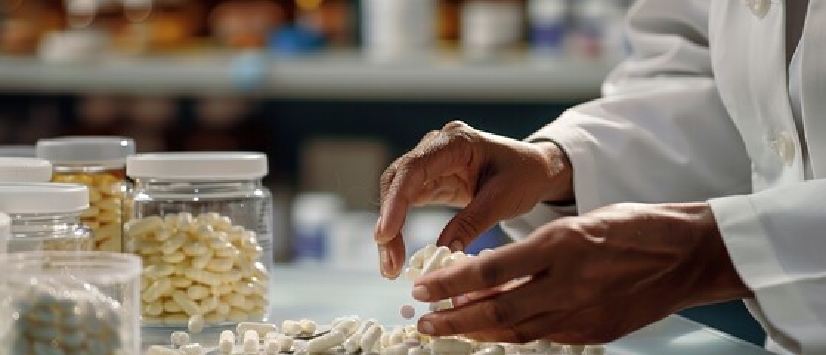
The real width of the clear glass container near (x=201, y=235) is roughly 9cm.
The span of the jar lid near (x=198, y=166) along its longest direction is 8cm.
